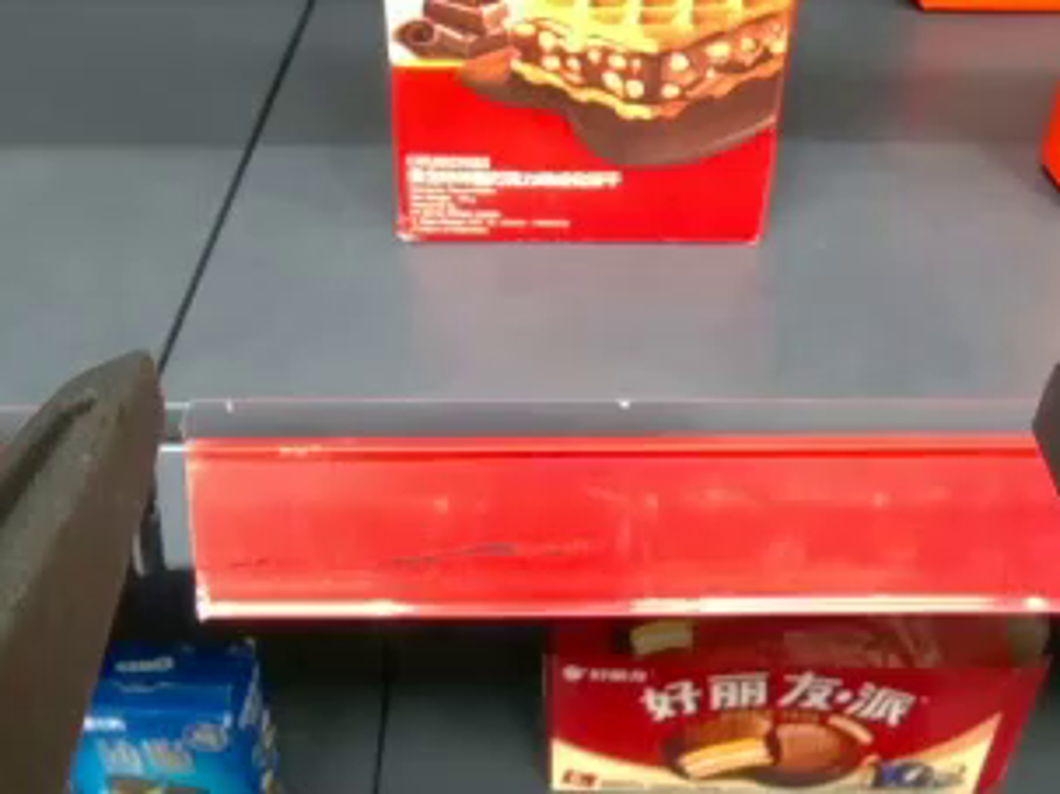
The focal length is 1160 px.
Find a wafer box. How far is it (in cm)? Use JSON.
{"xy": [603, 12], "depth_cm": 27.5}
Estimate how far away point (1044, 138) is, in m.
0.37
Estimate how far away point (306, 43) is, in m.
0.43
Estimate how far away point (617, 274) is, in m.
0.30
